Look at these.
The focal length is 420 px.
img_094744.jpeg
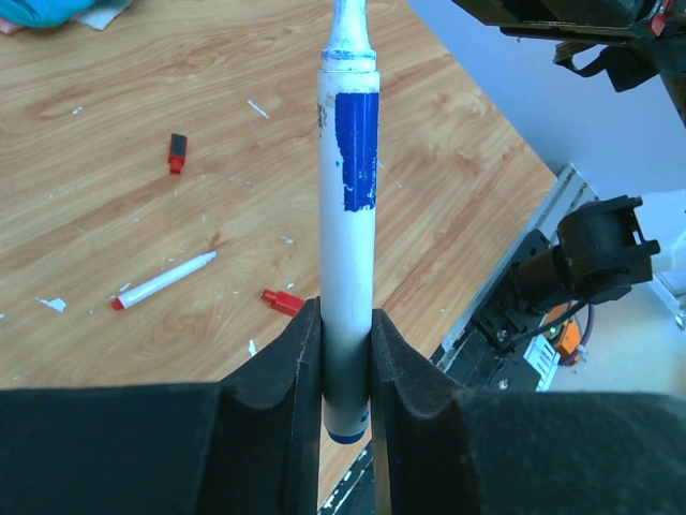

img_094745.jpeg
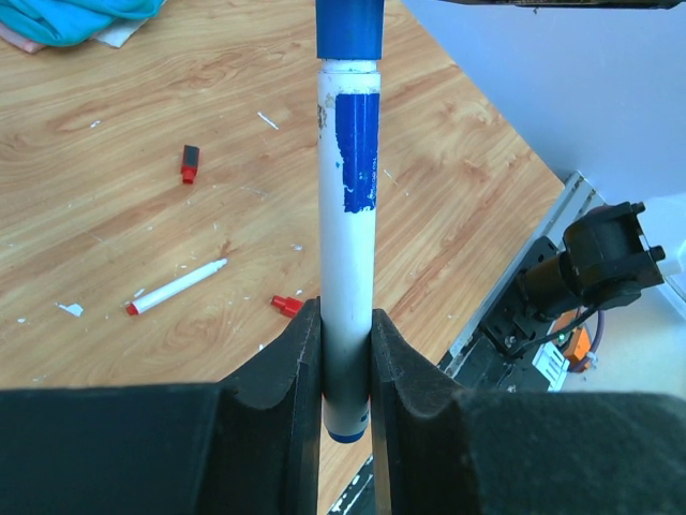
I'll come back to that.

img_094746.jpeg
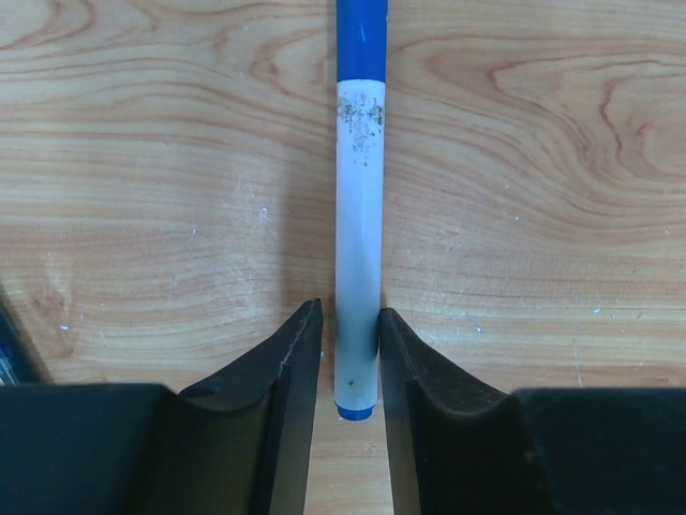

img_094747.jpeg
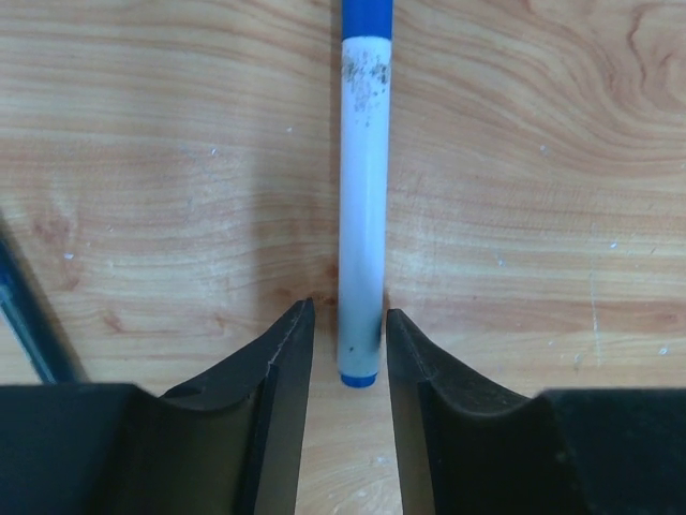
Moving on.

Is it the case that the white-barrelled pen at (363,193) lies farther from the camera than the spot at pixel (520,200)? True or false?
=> false
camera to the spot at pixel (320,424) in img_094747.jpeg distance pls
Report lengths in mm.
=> 164 mm
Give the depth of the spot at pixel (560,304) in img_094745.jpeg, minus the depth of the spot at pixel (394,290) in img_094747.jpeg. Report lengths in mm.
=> 295 mm
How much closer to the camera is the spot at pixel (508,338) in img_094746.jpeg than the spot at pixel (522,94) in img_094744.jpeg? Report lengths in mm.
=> 512 mm
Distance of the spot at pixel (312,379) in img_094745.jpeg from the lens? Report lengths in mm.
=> 82 mm
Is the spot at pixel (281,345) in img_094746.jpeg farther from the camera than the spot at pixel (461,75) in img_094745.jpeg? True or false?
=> false
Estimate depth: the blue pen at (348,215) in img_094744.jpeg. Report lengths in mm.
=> 102 mm
